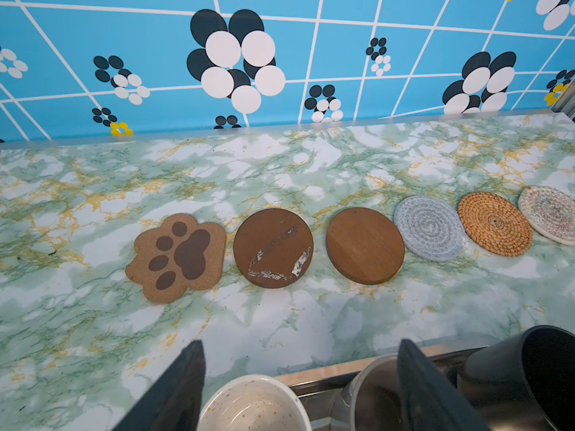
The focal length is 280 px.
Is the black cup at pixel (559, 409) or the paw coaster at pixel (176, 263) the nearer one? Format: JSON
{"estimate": "black cup"}
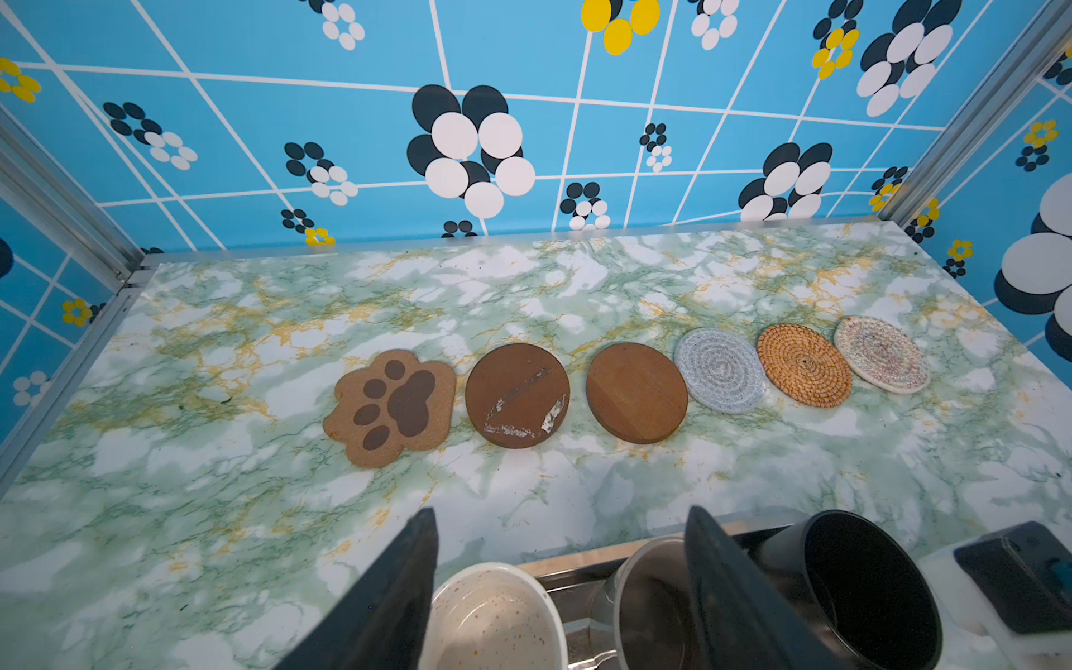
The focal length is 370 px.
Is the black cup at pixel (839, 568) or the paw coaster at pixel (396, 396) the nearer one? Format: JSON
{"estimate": "black cup"}
